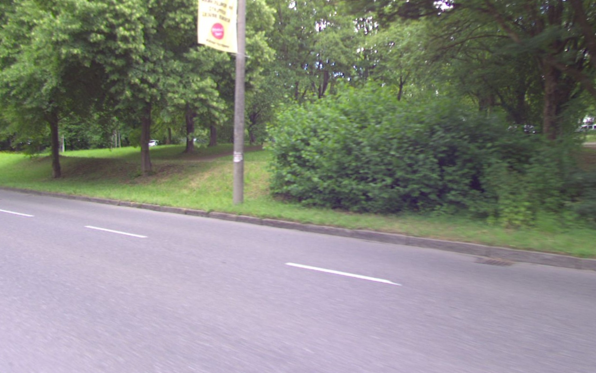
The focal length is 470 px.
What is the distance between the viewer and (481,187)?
1091cm

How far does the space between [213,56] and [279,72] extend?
11847mm

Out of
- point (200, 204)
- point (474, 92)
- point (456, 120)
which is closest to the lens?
point (456, 120)

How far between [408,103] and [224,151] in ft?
79.1

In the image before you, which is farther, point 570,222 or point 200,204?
point 200,204

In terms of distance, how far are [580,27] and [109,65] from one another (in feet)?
49.4

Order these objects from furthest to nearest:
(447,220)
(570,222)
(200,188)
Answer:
(200,188) → (447,220) → (570,222)

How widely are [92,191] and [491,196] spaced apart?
1465 cm

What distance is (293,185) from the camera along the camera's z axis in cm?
1212

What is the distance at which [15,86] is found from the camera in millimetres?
22191

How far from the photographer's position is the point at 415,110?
13.1 metres

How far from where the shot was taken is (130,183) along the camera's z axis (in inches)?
824

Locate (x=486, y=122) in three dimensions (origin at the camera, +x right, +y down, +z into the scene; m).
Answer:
(4.53, -1.49, 11.00)

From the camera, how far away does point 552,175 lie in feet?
30.3

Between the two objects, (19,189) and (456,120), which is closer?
(456,120)

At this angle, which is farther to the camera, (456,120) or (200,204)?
(200,204)

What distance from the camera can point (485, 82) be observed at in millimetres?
25623

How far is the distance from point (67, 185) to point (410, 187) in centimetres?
1784

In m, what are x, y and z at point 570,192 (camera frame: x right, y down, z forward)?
(5.77, 0.13, 9.76)

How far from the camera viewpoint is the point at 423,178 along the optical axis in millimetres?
10228

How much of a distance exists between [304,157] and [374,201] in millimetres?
3119

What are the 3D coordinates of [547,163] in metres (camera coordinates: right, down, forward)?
(5.37, -0.47, 9.90)

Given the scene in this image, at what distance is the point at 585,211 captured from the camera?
29.1 feet
